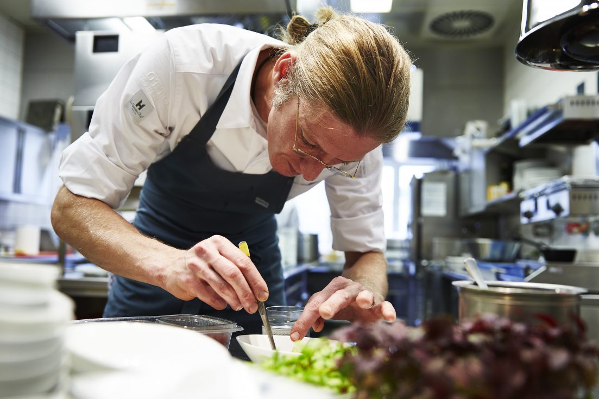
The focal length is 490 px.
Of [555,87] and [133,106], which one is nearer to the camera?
[133,106]

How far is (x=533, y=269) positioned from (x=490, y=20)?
331 cm

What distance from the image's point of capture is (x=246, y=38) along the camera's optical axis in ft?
4.75

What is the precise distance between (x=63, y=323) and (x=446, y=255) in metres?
5.45

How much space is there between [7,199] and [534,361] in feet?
19.1

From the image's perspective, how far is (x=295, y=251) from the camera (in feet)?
13.5

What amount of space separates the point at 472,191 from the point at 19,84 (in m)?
5.76

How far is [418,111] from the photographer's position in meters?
5.09

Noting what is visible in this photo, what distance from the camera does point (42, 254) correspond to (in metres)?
5.19

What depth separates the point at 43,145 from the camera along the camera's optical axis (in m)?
5.66

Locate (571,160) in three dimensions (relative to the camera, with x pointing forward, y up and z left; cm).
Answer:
(405, 32, -225)

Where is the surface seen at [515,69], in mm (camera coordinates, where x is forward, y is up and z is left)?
(5571, 1487, -2465)

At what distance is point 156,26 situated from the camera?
9.71ft

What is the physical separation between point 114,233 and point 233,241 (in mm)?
471

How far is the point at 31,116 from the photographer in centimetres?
595

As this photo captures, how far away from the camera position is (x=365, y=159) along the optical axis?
1594mm

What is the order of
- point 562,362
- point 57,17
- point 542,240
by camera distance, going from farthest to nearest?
point 542,240 > point 57,17 > point 562,362

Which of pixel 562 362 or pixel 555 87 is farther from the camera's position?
pixel 555 87

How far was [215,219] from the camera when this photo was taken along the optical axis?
5.00 feet

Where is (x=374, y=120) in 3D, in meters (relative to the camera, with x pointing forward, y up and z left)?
(1.13, 0.18, -0.17)

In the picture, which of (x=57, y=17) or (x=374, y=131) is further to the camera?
(x=57, y=17)

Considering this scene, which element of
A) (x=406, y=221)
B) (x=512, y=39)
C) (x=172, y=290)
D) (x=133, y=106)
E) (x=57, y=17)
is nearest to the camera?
(x=172, y=290)

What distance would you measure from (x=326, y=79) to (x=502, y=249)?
3525 mm
